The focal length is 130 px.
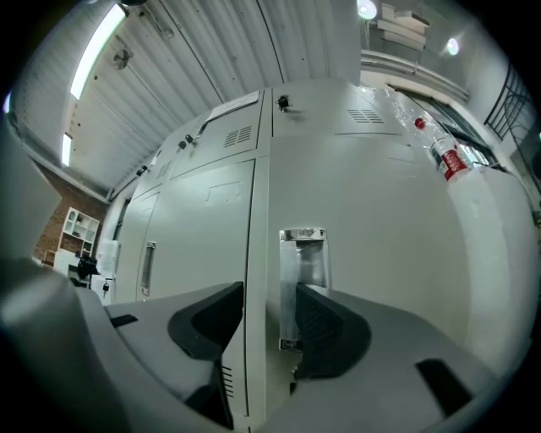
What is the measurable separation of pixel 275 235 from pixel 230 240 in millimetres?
63

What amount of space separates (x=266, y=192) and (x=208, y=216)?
0.339ft

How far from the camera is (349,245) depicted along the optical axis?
12.5cm

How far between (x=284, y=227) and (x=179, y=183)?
0.921ft

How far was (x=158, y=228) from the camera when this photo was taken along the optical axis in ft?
0.761

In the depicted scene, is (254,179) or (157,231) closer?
(254,179)

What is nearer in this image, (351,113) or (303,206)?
(303,206)

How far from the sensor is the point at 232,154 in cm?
24.5

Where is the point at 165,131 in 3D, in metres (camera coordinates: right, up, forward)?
(-1.531, 1.300, 1.333)

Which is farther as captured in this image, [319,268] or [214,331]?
[319,268]

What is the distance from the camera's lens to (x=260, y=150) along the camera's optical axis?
0.735 ft

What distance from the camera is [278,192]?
0.176 meters

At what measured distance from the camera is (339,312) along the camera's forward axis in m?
0.050

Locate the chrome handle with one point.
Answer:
(303,253)

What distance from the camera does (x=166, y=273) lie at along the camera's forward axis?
181mm

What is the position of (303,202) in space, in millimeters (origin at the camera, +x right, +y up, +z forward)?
(43, 22, 160)

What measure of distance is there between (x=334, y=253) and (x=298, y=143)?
0.192 meters

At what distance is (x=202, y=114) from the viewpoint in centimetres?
46.7
